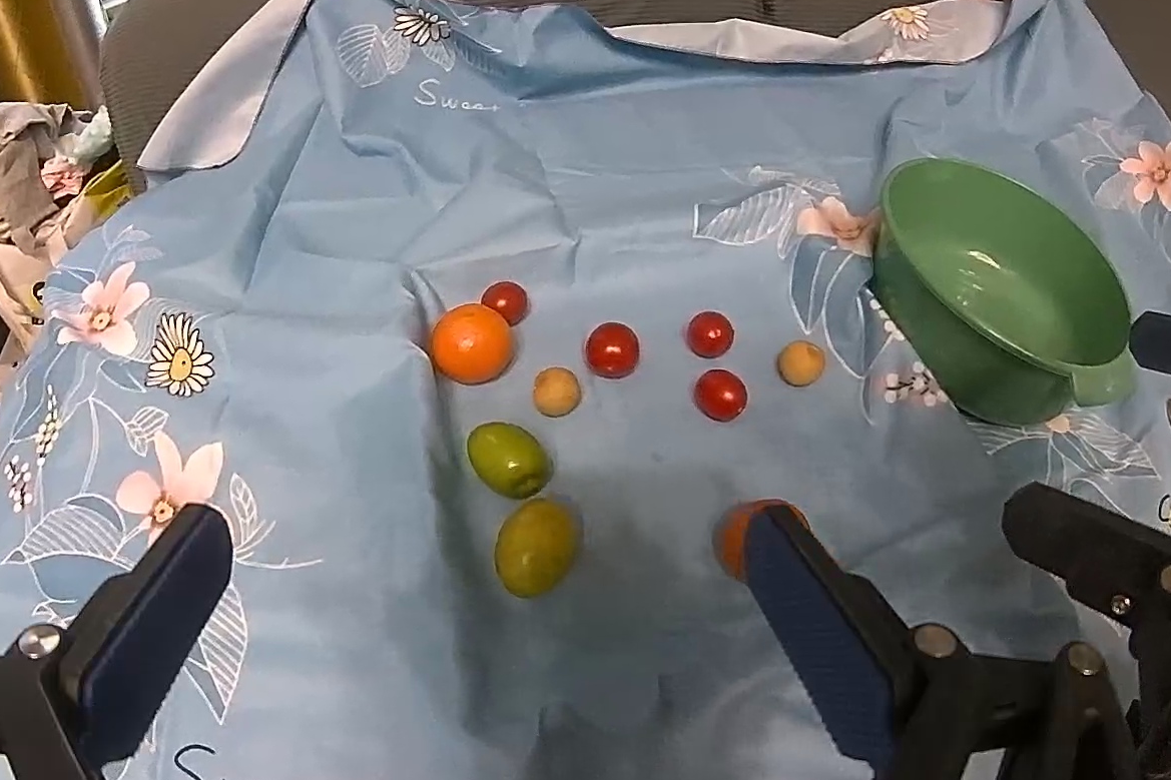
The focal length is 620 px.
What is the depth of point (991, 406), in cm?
26.2
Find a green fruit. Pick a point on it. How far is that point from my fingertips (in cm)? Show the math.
Where the fingertips would meet: pixel (494, 495), depth ≈ 13.1 cm
Green fruit: pixel (506, 456), depth ≈ 29.0 cm
Forward = object depth - fingertip depth = 29.0 - 13.1 = 15.9 cm
Right of the fingertips ≈ 0.5 cm
Down from the fingertips ≈ 2.3 cm
Straight-line distance = sqrt(forward^2 + right^2 + down^2) = sqrt(15.9^2 + 0.5^2 + 2.3^2) = 16.1 cm
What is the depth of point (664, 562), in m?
0.268
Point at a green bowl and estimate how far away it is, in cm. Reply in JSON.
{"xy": [1002, 292], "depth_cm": 34.8}
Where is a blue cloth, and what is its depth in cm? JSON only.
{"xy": [612, 767], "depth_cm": 19.5}
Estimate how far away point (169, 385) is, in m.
0.359
